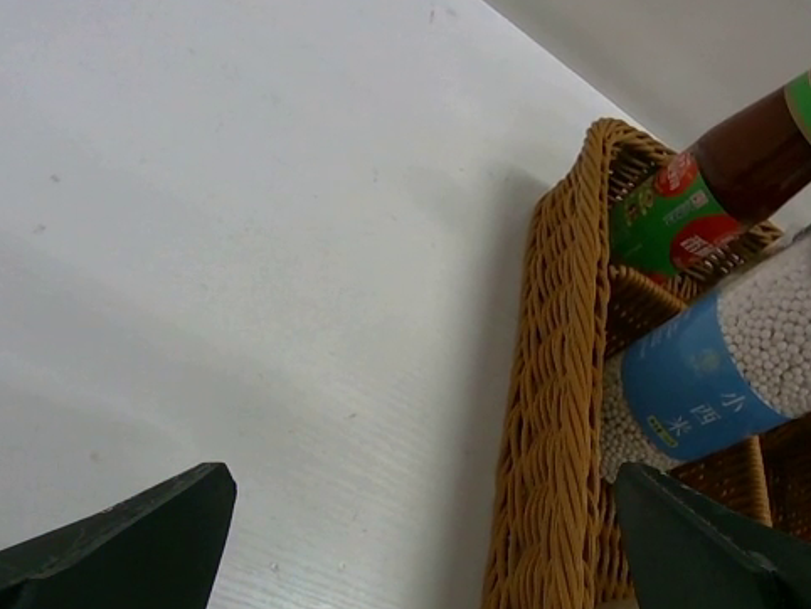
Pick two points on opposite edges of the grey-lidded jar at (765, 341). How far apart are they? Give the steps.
Actual size ≈ 5.7 cm
Opposite edges: (738, 275), (797, 416)
Apparent size = √((797 - 738)² + (416 - 275)²) = 153 px
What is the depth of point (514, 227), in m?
0.373
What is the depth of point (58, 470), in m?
0.200
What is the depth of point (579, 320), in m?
0.268
